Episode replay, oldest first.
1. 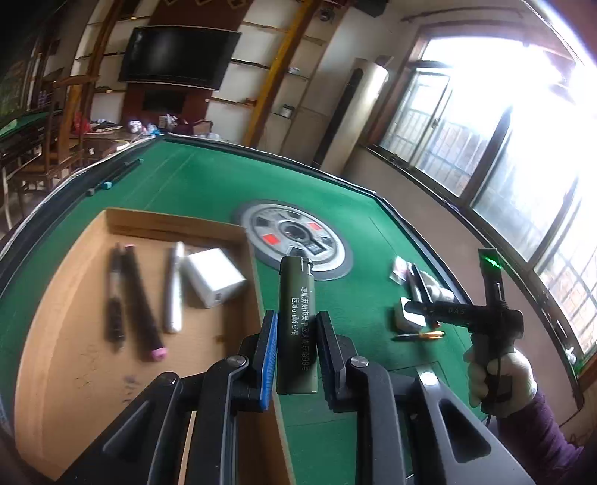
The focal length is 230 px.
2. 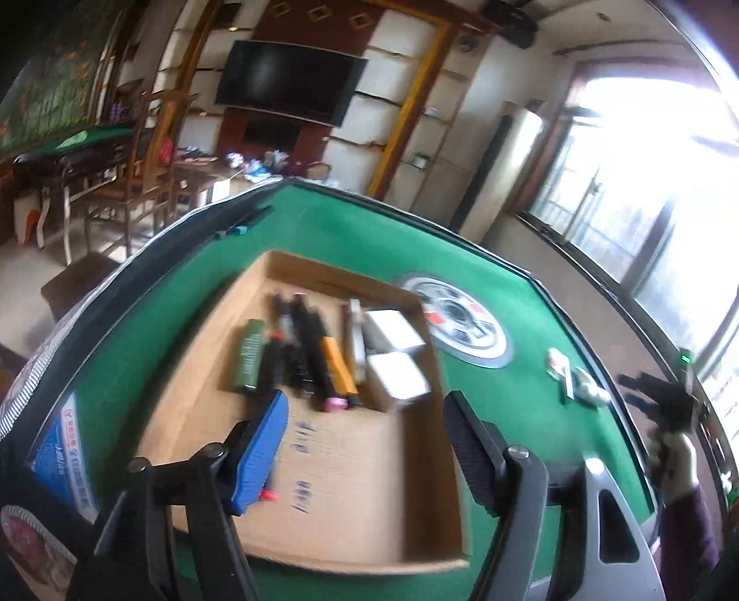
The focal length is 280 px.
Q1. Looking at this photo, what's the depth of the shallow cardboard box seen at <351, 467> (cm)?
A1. I'd say 18.8 cm.

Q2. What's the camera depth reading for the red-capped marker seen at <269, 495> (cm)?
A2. That's 14.5 cm.

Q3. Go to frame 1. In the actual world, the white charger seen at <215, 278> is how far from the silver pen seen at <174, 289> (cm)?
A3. About 4.4 cm apart.

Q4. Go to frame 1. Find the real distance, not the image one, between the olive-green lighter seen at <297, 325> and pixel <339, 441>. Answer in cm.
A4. My estimate is 14.4 cm.

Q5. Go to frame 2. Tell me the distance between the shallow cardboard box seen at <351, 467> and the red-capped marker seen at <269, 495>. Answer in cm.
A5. Just about 6.6 cm.

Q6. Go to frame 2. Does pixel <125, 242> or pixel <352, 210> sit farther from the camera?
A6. Pixel <125, 242> is further.

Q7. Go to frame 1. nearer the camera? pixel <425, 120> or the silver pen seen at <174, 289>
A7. The silver pen seen at <174, 289> is the nearer one.

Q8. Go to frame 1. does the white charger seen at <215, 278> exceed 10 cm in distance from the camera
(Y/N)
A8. Y

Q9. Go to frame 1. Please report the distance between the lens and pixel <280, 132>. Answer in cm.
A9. Maybe 214.1 cm.

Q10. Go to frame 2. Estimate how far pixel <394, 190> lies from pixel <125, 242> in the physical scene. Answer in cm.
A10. Approximately 207.7 cm.

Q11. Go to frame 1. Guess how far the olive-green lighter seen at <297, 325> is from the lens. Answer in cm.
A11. Its depth is about 11.6 cm.

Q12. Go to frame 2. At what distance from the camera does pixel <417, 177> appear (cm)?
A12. Maybe 219.7 cm.

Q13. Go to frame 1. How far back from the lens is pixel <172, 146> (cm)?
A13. Looks like 56.0 cm.

